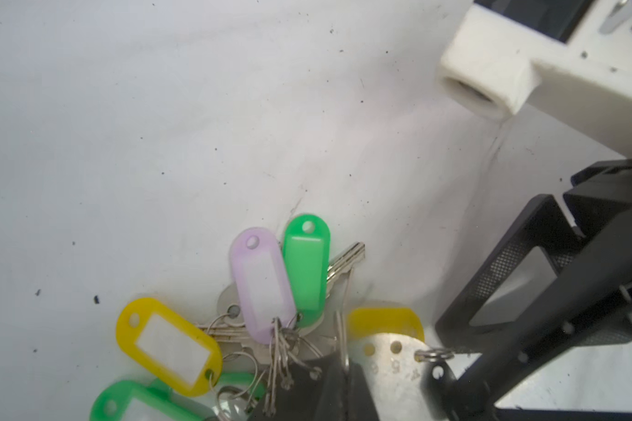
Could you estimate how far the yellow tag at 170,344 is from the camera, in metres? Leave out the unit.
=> 0.125
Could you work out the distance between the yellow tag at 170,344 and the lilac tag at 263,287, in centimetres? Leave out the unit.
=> 4.1
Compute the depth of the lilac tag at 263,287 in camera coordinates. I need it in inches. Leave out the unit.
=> 5.5
